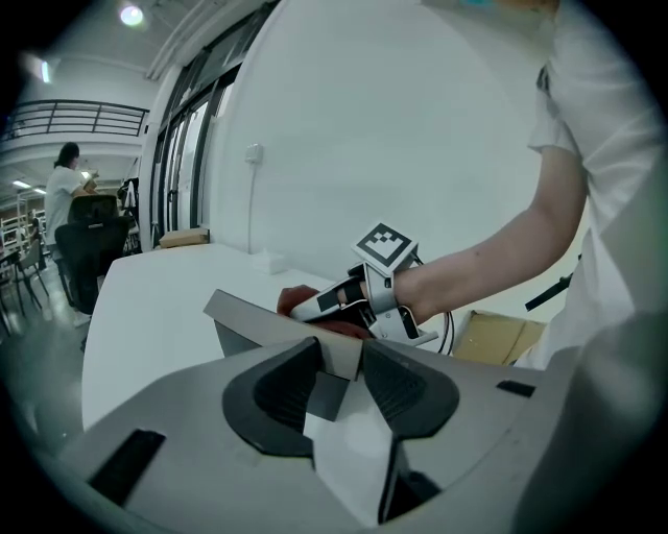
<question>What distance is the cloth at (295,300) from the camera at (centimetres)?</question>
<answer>21.7</answer>
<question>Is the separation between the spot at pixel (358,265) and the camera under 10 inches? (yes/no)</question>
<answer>Yes.</answer>
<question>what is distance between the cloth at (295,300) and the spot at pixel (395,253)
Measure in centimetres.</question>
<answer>14.7</answer>
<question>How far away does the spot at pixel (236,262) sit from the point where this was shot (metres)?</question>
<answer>0.570</answer>
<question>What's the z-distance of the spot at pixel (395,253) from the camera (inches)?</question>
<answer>7.1</answer>
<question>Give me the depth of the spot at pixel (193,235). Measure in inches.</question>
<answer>29.0</answer>
